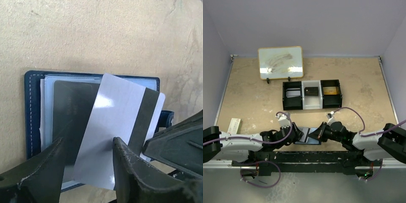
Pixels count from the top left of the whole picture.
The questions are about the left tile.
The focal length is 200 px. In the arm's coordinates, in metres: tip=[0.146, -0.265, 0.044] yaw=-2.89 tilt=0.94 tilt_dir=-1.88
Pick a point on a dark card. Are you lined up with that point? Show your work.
Dark card: pixel (69, 112)
Going straight down, the gripper lands at: (87, 141)
Offset right in the picture ≈ -0.003 m
Offset up in the picture ≈ 0.020 m
Picture right, in the arm's axes = (cos(yaw), sin(yaw)) = (cos(-2.89), sin(-2.89)) = (-0.969, -0.249)
Picture up, in the arm's axes = (-sin(yaw), cos(yaw)) = (0.249, -0.969)
Move = offset right * picture right + offset up * picture up = -0.003 * (-0.969, -0.249) + 0.020 * (0.249, -0.969) = (0.008, -0.019) m
New position = tip + move = (0.146, -0.265) + (0.008, -0.019) = (0.154, -0.284) m
Length of the move = sqrt(0.008^2 + (-0.019)^2) = 0.021 m
Lined up (within 0.02 m)? 0.021 >= 0.02, so no
